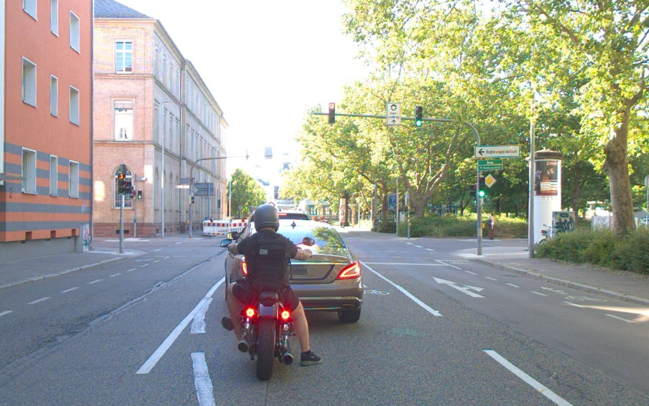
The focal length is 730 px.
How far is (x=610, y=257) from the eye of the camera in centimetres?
2070

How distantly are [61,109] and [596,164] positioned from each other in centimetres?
1962

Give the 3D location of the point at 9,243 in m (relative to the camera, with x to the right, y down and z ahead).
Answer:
(-9.68, 1.19, 22.30)

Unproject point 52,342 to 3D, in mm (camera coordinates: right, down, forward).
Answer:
(-3304, 1616, 8820)

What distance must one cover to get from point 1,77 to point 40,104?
10.6 feet

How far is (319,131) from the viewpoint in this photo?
7656 centimetres

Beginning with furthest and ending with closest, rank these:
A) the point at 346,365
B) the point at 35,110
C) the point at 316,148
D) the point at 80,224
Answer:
the point at 316,148 → the point at 80,224 → the point at 35,110 → the point at 346,365

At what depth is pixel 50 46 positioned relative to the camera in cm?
2565

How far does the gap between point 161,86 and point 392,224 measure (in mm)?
29362

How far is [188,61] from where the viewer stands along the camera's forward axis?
197 feet

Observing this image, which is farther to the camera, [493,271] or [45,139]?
[45,139]

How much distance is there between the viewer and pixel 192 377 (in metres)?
6.59

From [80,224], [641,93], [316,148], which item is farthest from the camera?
[316,148]

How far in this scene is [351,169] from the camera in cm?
7271

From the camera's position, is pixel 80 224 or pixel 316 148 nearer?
pixel 80 224

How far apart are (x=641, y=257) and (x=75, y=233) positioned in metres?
20.5

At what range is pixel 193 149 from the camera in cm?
6619

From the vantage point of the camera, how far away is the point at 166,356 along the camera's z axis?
8.11 m

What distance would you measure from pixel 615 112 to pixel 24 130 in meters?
18.0

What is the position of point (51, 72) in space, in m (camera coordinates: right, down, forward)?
(-9.64, -4.38, 25.74)

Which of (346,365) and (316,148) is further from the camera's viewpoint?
(316,148)

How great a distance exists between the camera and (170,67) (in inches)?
2156

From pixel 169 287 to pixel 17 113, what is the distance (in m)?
10.0
